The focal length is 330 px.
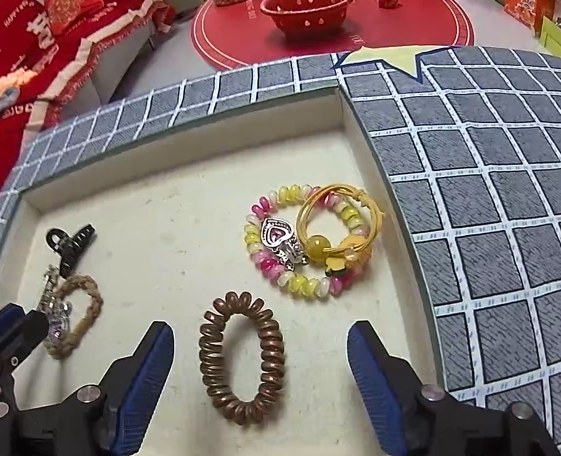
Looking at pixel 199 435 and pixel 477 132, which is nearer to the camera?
pixel 199 435

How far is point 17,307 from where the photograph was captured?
0.500 ft

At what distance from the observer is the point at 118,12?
51.00 inches

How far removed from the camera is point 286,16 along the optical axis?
1.648 ft

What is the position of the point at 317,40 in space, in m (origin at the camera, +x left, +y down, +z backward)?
(-0.073, -0.349, -0.547)

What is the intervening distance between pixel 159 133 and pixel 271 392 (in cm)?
18.2

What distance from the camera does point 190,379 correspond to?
150 mm

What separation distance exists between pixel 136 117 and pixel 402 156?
26.2 centimetres

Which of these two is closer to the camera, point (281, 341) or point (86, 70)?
point (281, 341)

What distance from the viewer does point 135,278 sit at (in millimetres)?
190

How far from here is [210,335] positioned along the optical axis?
5.56 inches

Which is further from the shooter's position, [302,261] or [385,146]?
[385,146]

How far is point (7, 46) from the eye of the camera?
1105 millimetres

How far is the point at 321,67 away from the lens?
0.283 meters

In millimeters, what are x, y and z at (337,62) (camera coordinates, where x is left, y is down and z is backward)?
(-55, -155, -281)

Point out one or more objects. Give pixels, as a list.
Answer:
- pink-and-yellow glass bead bracelet [300, 288]
- bronze coiled spiral hair tie [242, 357]

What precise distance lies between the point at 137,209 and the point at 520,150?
279mm

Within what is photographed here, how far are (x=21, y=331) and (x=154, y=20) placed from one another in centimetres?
216.5
